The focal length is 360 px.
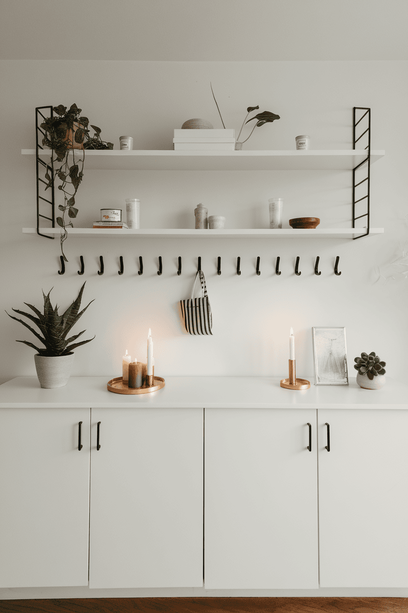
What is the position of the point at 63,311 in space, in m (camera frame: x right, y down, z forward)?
(-0.80, 0.03, 2.03)

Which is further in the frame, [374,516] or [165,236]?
[165,236]

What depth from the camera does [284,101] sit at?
6.54 feet

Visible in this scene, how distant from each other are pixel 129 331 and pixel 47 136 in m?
1.07

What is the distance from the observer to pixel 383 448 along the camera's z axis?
1.56 meters

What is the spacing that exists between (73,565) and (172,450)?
0.66 meters

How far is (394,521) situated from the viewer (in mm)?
1558

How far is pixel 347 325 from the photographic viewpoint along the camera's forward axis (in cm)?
203

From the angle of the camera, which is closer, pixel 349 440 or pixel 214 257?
pixel 349 440

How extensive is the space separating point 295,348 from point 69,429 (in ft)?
4.07

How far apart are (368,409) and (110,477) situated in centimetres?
117

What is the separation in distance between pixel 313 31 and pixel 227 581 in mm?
2601

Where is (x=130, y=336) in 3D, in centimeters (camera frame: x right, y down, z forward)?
(-42, 17, 203)

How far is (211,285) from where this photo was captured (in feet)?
6.66

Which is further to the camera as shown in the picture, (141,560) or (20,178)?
(20,178)

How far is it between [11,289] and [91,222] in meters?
0.59

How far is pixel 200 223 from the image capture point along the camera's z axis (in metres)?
1.88

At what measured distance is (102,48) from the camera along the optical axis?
74.2 inches

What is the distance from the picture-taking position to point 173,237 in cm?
199

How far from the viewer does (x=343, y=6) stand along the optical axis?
162 centimetres

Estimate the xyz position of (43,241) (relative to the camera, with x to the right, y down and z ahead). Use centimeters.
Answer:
(-90, -36, 201)
